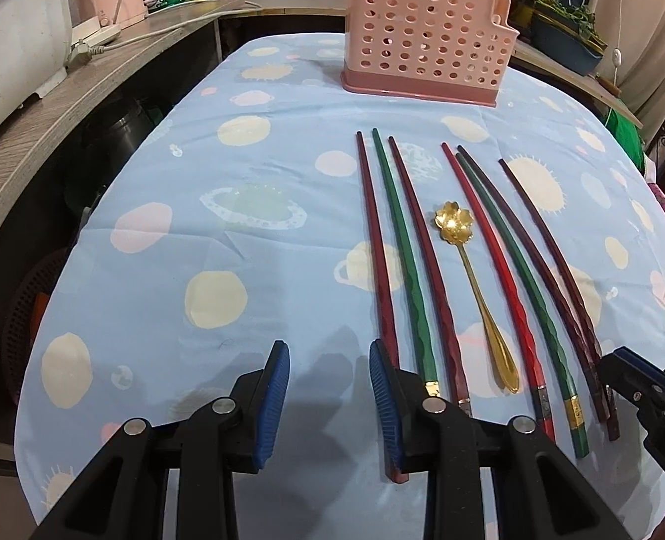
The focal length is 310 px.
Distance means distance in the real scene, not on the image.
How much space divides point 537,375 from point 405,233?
0.377ft

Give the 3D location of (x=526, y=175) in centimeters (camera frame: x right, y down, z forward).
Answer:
(17.2, -8.3, 22.2)

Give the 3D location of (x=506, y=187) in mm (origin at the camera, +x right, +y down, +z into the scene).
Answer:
(140, -66, 211)

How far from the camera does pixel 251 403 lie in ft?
0.261

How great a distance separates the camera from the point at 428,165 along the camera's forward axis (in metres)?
0.218

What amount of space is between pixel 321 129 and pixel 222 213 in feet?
0.372

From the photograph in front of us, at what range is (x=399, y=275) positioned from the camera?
0.544 feet

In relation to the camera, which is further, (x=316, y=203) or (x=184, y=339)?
(x=316, y=203)

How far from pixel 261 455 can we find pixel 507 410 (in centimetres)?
12.6

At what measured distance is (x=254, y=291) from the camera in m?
0.156

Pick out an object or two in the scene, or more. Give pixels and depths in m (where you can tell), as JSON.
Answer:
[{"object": "table", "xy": [228, 184], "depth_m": 0.196}, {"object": "counter", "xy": [79, 85]}]

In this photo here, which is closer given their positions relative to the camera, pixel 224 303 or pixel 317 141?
pixel 224 303

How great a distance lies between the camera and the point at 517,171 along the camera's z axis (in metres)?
0.223

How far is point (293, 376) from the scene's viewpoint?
5.31 inches

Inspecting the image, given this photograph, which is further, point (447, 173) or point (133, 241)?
point (447, 173)

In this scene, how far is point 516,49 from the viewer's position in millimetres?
430

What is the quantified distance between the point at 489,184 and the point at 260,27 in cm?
60.4

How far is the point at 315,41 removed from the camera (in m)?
0.383
